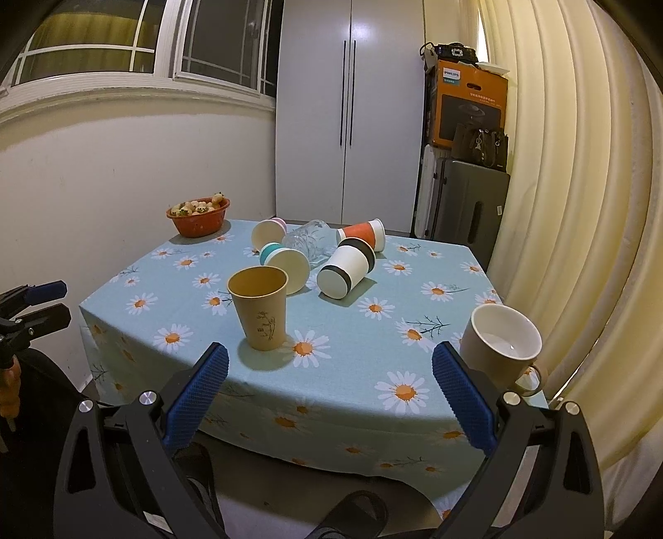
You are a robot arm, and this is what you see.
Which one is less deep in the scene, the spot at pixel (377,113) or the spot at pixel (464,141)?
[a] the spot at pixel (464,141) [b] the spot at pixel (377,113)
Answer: a
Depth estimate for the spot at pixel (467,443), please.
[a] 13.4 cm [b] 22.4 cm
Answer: b
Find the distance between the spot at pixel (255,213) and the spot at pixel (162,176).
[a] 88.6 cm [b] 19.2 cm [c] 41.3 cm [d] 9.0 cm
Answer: a
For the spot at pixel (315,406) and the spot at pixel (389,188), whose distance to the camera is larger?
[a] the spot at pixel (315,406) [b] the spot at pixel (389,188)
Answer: b
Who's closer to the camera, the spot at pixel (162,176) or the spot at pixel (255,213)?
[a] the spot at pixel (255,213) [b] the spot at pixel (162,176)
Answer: b
